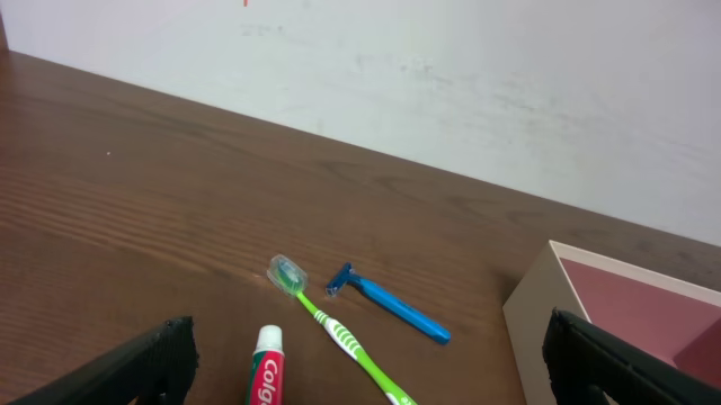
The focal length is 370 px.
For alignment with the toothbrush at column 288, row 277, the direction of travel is left.
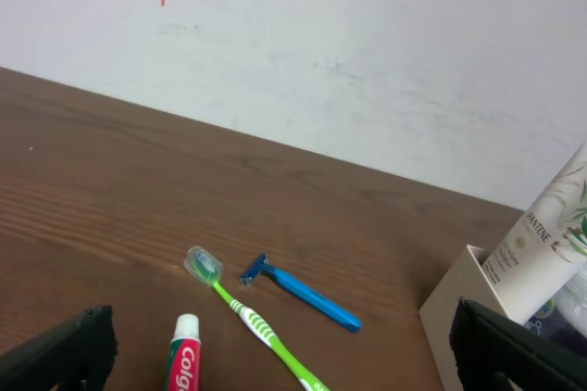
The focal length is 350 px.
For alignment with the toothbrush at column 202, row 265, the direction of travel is left.
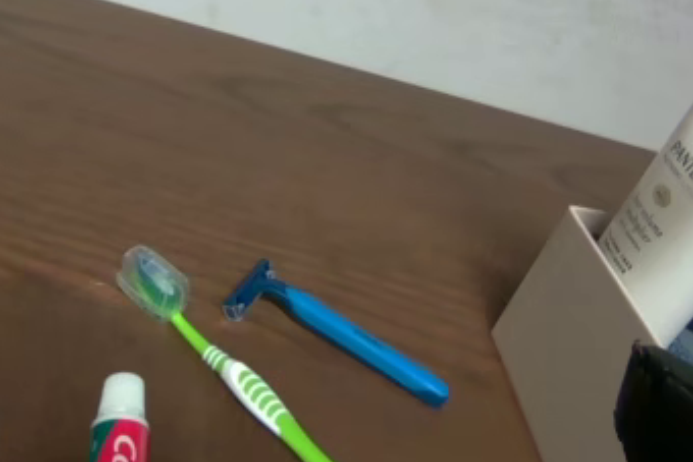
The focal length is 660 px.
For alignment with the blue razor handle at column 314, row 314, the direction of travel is right.
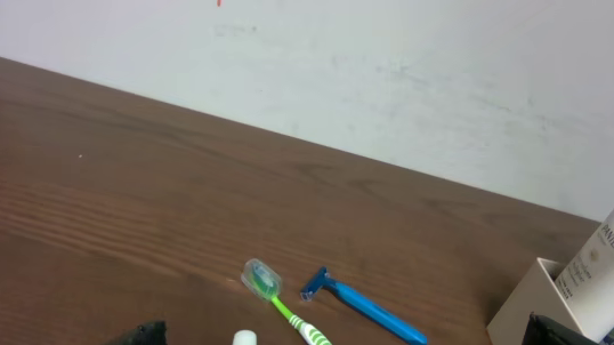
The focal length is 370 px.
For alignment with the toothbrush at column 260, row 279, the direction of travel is left.
